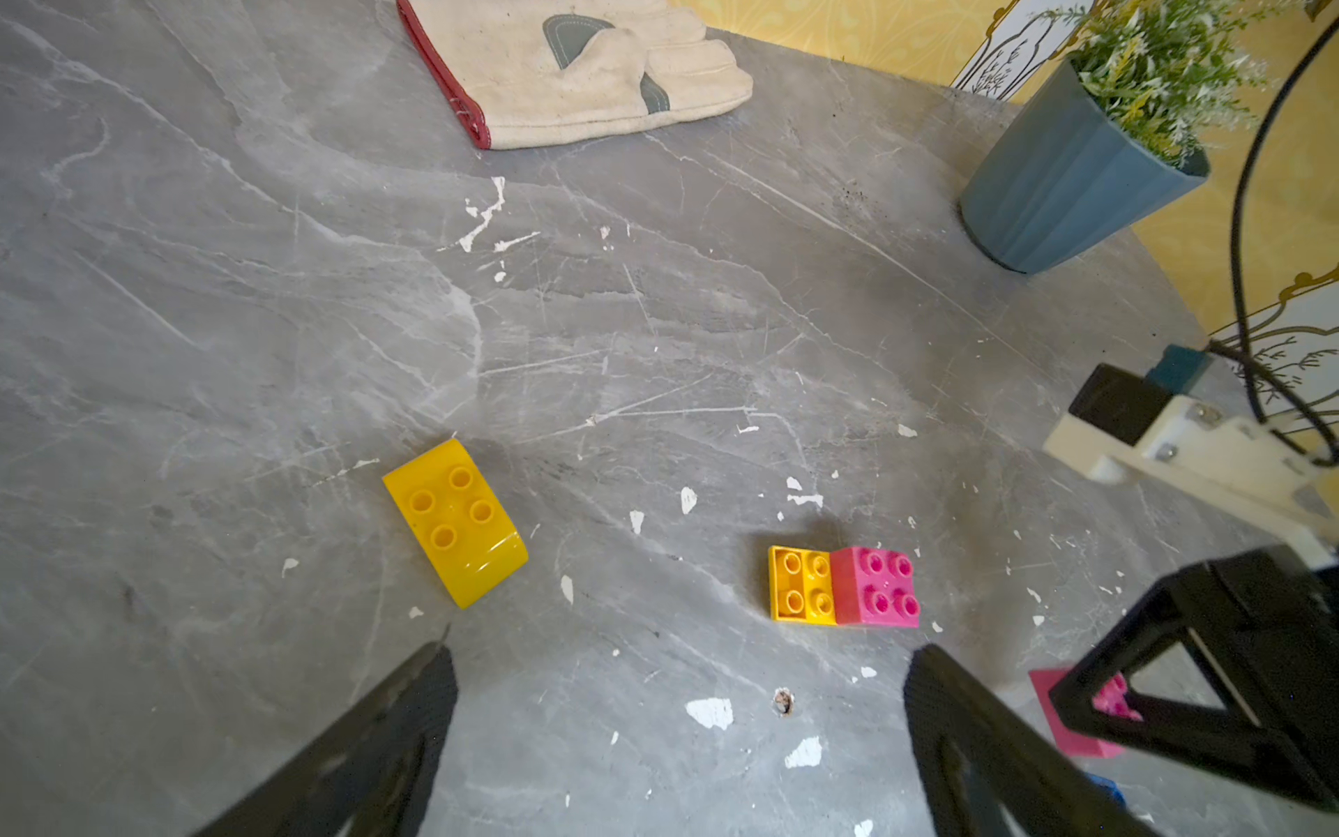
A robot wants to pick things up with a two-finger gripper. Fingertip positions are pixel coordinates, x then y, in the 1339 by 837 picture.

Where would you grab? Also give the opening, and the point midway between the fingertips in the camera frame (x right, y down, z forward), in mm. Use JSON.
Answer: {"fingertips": [[818, 533], [830, 653]], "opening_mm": 53, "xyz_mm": [75, 87, 234]}

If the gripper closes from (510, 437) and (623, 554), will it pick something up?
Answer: No

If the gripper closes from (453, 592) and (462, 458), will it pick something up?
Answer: No

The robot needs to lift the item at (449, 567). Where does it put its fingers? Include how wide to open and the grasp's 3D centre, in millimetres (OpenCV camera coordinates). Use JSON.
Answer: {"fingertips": [[394, 564], [515, 485]], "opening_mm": 54, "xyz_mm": [-93, 47, 201]}

